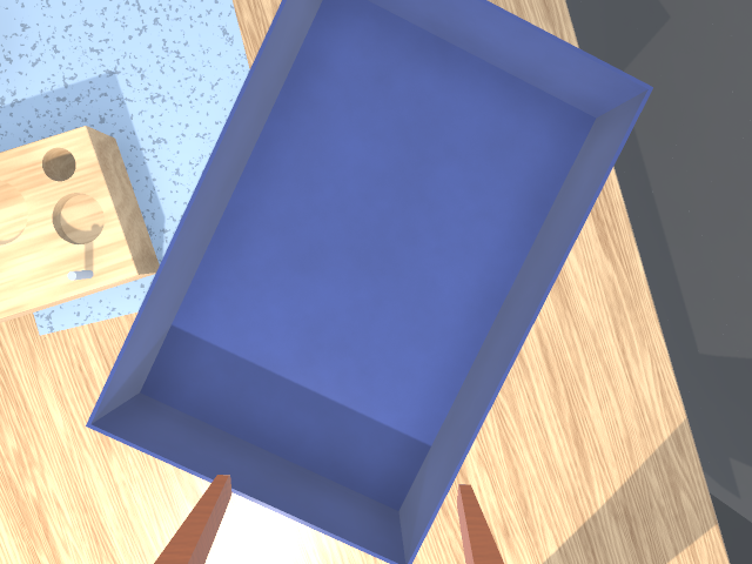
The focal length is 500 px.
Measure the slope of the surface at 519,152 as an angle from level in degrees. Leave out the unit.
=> 0
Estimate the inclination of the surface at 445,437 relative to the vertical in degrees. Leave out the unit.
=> 0
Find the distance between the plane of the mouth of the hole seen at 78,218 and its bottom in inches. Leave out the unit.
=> 0.4
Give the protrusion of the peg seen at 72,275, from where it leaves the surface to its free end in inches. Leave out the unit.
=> 0.9
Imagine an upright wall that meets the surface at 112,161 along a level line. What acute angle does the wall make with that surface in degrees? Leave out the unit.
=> 0
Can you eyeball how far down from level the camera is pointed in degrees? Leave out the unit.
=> 86
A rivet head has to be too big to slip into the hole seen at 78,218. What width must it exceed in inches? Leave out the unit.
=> 1.5
